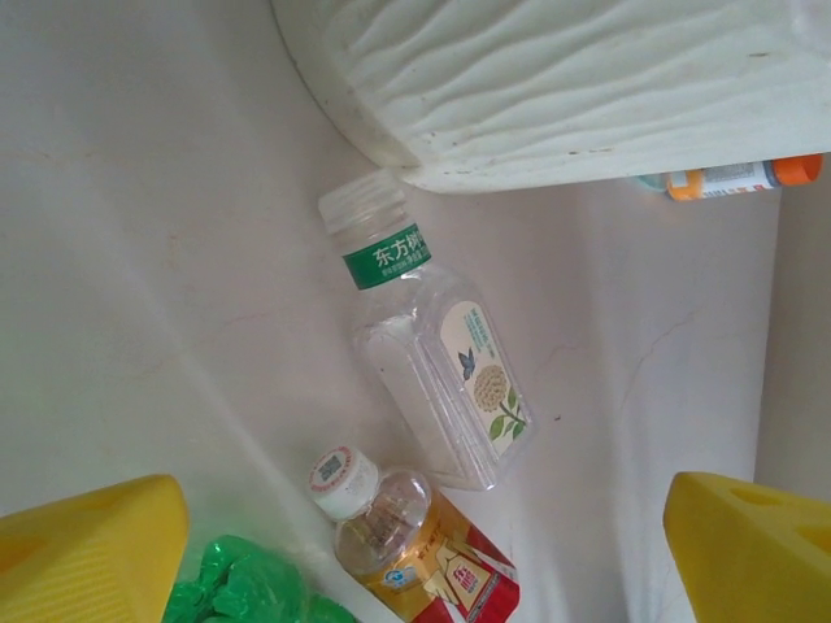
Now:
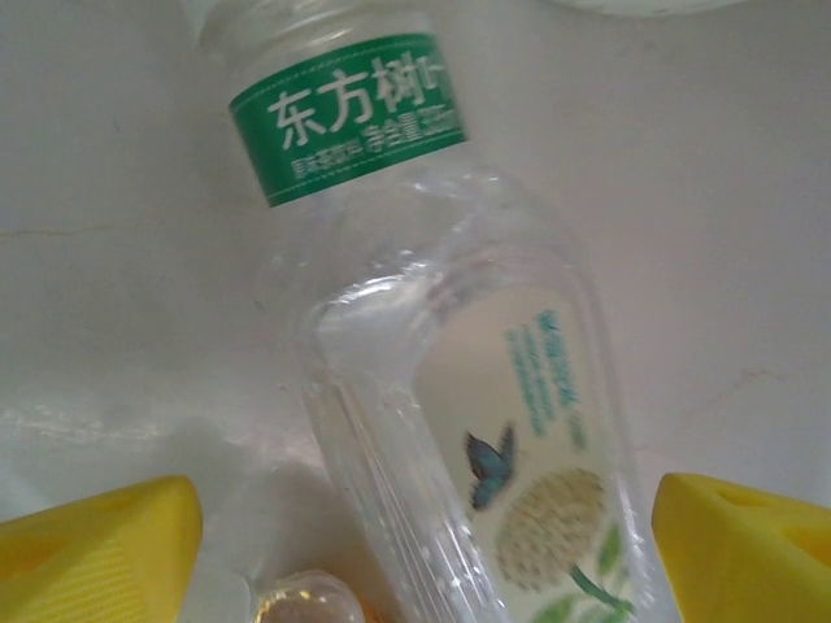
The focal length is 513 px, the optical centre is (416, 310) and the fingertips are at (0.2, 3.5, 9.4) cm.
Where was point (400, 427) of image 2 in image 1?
[437, 352]
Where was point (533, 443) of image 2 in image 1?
[478, 355]
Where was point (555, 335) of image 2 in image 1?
[477, 316]
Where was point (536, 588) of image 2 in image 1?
[490, 411]
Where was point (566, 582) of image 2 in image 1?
[499, 409]
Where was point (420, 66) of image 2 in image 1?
[417, 234]
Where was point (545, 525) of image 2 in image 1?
[488, 386]
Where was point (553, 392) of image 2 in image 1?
[481, 336]
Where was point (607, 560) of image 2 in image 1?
[511, 402]
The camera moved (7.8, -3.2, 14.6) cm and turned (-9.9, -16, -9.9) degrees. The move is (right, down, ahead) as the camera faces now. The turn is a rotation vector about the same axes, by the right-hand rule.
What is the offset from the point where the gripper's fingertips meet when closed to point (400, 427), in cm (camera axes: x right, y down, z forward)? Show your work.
Same point in image 1: (437, 352)
Lens distortion: small
Without the rotation = (437, 352) rotated by (9.9, 16, 9.9) degrees = (586, 279)
Parallax in x = 586 - 400 = 186 px
Pixels from centre = 586 - 416 = 170 px
Depth = (focal length * move right - pixels from centre * move ahead) / parallax = (513 * 7.8 - 170 * 14.6) / 186 = (4001.4 - 2482) / 186 = 1519.4 / 186 = 8.2 cm
Right of the camera = (x - centre x) * depth / focal length = (400 - 416) * 8.2 / 513 = -0.3 cm
Down from the camera = (y - centre y) * depth / focal length = (427 - 310) * 8.2 / 513 = 1.9 cm
From the fingertips = (right, down, depth) - fingertips = (-0.3, 1.9, 8.2) - (0.2, 3.5, 9.4) = (-0.5, -1.6, -1.2) cm
Is that point where the fingertips would close? no
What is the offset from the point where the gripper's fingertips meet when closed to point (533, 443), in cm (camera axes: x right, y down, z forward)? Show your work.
Same point in image 1: (478, 355)
Lens distortion: small
Without the rotation = (478, 355) rotated by (9.9, 16, 9.9) degrees = (630, 290)
Parallax in y = 290 - 443 = -153 px
Pixels from centre = 290 - 310 = -20 px
Depth = (focal length * move down - pixels from centre * move ahead) / parallax = (513 * (-3.2) - (-20) * 14.6) / (-153) = (-1641.6 - (-292)) / (-153) = -1349.6 / (-153) = 8.8 cm
Right of the camera = (x - centre x) * depth / focal length = (533 - 416) * 8.8 / 513 = 2.0 cm
Down from the camera = (y - centre y) * depth / focal length = (443 - 310) * 8.8 / 513 = 2.3 cm
From the fingertips = (right, down, depth) - fingertips = (2.0, 2.3, 8.8) - (0.2, 3.5, 9.4) = (1.8, -1.2, -0.6) cm
Is that point where the fingertips would close? maybe
